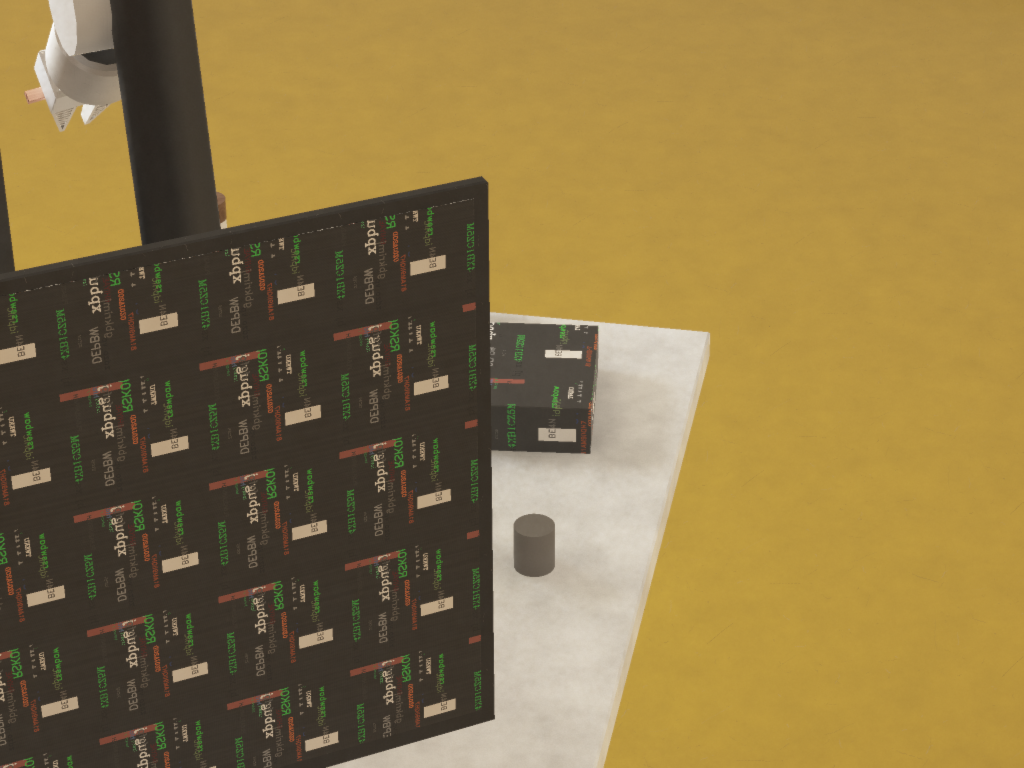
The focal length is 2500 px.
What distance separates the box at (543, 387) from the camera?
Around 2.1 m.

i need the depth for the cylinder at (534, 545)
Around 2.0 m.

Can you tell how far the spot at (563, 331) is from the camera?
Around 2.2 m.

